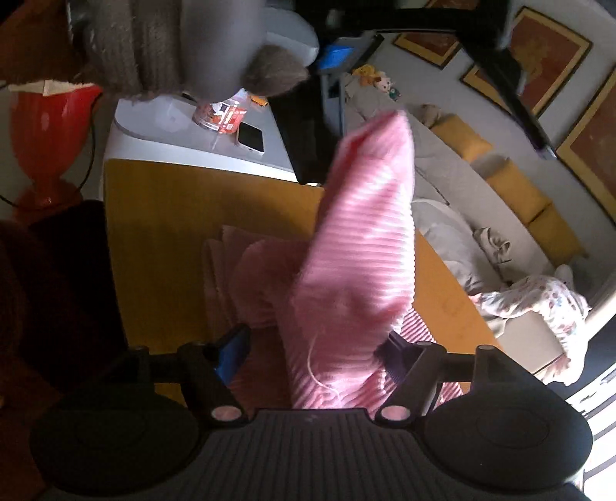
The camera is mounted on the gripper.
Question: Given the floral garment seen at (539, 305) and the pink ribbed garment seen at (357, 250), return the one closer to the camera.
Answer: The pink ribbed garment, by the look of it.

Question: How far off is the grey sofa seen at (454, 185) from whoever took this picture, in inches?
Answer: 61.4 inches.

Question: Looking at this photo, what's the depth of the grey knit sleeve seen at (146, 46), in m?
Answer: Looks like 0.066 metres.

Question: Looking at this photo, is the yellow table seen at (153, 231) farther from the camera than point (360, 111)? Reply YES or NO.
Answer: NO

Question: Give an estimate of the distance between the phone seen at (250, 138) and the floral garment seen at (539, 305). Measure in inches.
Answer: About 38.3 inches.

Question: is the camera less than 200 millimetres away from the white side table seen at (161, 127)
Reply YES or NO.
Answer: NO

